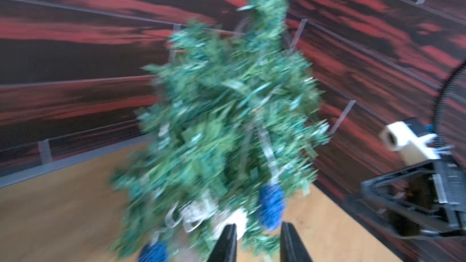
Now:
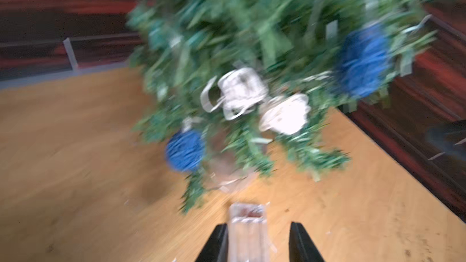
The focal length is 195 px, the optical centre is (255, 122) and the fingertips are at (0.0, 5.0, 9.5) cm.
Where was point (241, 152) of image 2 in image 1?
[202, 249]
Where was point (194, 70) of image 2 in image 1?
[160, 201]
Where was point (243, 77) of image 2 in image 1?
[198, 201]
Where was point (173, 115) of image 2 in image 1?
[143, 230]
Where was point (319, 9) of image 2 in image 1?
[246, 154]
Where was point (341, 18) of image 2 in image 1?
[259, 166]
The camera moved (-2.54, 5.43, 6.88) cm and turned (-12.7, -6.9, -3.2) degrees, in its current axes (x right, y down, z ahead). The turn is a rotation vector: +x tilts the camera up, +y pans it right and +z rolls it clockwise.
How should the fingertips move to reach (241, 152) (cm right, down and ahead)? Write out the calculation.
In image 1: (202, 249)
Lens distortion: small, but non-square pixels can throw off triangulation
Estimated depth ≈ 18.9 cm
Right of the camera ≈ -1.4 cm
Down from the camera ≈ 2.7 cm
From the fingertips = (right, down, depth) − fingertips = (-1.4, 2.7, 18.9) − (0.0, 5.0, 9.5) = (-1.4, -2.3, 9.4) cm
Between the fingers? no
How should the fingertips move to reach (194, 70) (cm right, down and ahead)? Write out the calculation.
In image 1: (160, 201)
Lens distortion: small, but non-square pixels can throw off triangulation
Estimated depth ≈ 12.2 cm
Right of the camera ≈ -3.8 cm
Down from the camera ≈ -3.1 cm
From the fingertips = (right, down, depth) − fingertips = (-3.8, -3.1, 12.2) − (0.0, 5.0, 9.5) = (-3.8, -8.1, 2.7) cm
Between the fingers? no
